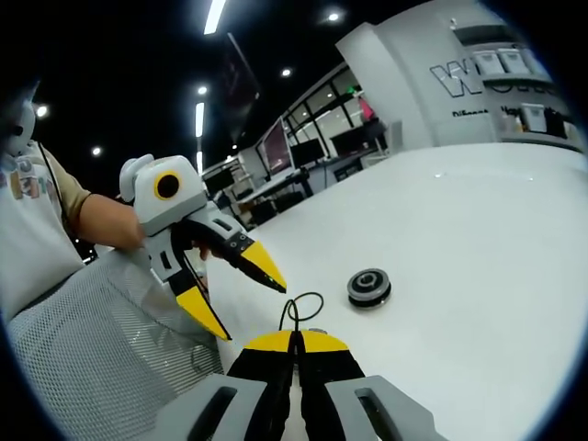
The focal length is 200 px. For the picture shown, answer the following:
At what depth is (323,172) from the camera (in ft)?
6.994

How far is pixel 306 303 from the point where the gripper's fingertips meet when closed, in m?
0.087

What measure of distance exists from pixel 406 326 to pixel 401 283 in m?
0.055

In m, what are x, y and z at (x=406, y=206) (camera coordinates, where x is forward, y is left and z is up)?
(0.323, -0.207, 0.049)

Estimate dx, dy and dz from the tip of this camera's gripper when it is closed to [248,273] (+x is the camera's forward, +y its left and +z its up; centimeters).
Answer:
(3.2, 4.5, 2.7)

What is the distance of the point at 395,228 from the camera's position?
0.274 meters

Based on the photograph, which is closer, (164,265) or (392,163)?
(164,265)

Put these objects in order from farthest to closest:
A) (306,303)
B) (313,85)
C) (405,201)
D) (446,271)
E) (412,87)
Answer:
(313,85)
(412,87)
(405,201)
(306,303)
(446,271)

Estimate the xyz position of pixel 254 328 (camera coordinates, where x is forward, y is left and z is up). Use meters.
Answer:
(0.201, 0.050, -0.111)

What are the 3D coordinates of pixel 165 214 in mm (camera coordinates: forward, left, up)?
(149, 121, 16)

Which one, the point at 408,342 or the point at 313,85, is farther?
the point at 313,85

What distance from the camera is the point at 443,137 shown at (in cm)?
79.9

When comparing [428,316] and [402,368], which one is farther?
[428,316]

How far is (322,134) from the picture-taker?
379.2 centimetres

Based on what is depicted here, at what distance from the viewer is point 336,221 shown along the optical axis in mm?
399

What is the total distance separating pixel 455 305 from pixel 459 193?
0.883 feet

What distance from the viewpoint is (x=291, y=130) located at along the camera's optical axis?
4214 mm

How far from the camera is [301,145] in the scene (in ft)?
8.439

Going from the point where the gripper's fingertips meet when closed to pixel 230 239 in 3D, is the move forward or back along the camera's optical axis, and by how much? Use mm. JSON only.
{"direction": "forward", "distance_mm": 38}

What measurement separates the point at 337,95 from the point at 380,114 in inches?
61.37

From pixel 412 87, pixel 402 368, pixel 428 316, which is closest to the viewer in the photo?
pixel 402 368

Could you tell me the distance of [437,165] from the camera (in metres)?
0.476

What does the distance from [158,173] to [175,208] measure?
38 millimetres

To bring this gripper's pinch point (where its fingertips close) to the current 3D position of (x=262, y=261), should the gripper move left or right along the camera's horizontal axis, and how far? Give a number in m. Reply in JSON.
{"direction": "left", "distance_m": 0.032}

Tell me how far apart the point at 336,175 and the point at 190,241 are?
214.3 cm

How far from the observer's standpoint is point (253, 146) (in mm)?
4508

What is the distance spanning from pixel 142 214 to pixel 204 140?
14.023 feet
